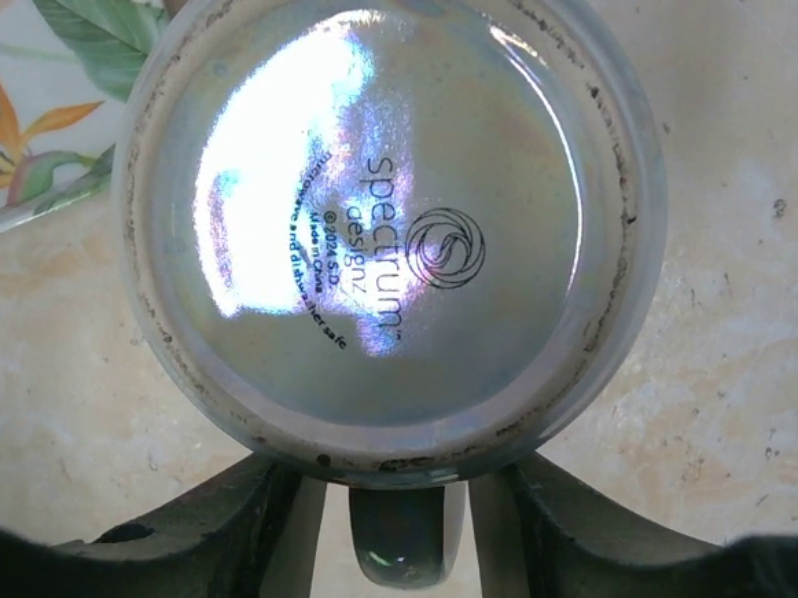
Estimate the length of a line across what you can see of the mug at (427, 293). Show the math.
True size ≈ 7.8 cm
Edges: (129, 293), (653, 293)
Size in pixels = 653 - 129 = 524 px
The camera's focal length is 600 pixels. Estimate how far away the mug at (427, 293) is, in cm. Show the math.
Depth = focal length × true size / size in pixels = 600 × 7.8 / 524 = 8.9 cm
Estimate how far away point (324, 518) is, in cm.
23.0
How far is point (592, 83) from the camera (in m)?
0.078
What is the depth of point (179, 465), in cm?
23.2
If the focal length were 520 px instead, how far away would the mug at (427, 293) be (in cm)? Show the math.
Depth = focal length × true size / size in pixels = 520 × 7.8 / 524 = 7.7 cm
